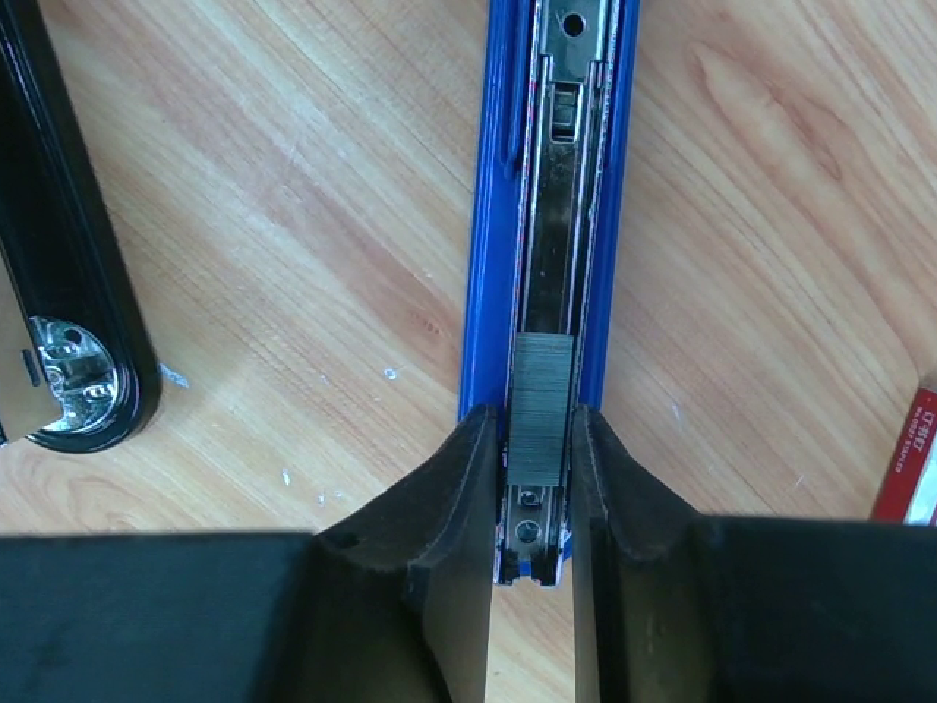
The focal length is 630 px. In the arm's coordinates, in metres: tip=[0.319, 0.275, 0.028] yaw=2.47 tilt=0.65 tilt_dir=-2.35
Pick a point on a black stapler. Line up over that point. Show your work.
Black stapler: pixel (19, 249)
Where the gripper would land: (505, 423)
Error right in the picture ≈ -0.105 m
Error up in the picture ≈ 0.043 m
Picture right, in the arm's axes = (cos(yaw), sin(yaw)) = (cos(2.47), sin(2.47)) = (-0.783, 0.622)
Picture up, in the arm's axes = (-sin(yaw), cos(yaw)) = (-0.622, -0.783)
Move = error right · picture right + error up · picture up = -0.105 · (-0.783, 0.622) + 0.043 · (-0.622, -0.783) = (0.055, -0.099) m
Goal = tip + move = (0.319, 0.275) + (0.055, -0.099) = (0.374, 0.176) m
Distance to move = √(0.055² + (-0.099)²) = 0.113 m
Lined up already (within 0.02 m)? 0.113 ≥ 0.02, so no
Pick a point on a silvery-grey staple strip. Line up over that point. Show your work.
Silvery-grey staple strip: pixel (543, 385)
Where the gripper would land: (505, 423)
Error right in the picture ≈ 0.008 m
Error up in the picture ≈ 0.014 m
Picture right, in the arm's axes = (cos(yaw), sin(yaw)) = (cos(2.47), sin(2.47)) = (-0.783, 0.622)
Picture up, in the arm's axes = (-sin(yaw), cos(yaw)) = (-0.622, -0.783)
Move = error right · picture right + error up · picture up = 0.008 · (-0.783, 0.622) + 0.014 · (-0.622, -0.783) = (-0.015, -0.006) m
Goal = tip + move = (0.319, 0.275) + (-0.015, -0.006) = (0.304, 0.269) m
Distance to move = √((-0.015)² + (-0.006)²) = 0.016 m
Lined up already (within 0.02 m)? 0.016 < 0.02, so yes
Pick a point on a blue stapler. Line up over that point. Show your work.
Blue stapler: pixel (561, 147)
Where the gripper would land: (505, 423)
Error right in the picture ≈ 0.011 m
Error up in the picture ≈ 0.061 m
Picture right, in the arm's axes = (cos(yaw), sin(yaw)) = (cos(2.47), sin(2.47)) = (-0.783, 0.622)
Picture up, in the arm's axes = (-sin(yaw), cos(yaw)) = (-0.622, -0.783)
Move = error right · picture right + error up · picture up = 0.011 · (-0.783, 0.622) + 0.061 · (-0.622, -0.783) = (-0.047, -0.041) m
Goal = tip + move = (0.319, 0.275) + (-0.047, -0.041) = (0.272, 0.234) m
Distance to move = √((-0.047)² + (-0.041)²) = 0.062 m
Lined up already (within 0.02 m)? 0.062 ≥ 0.02, so no
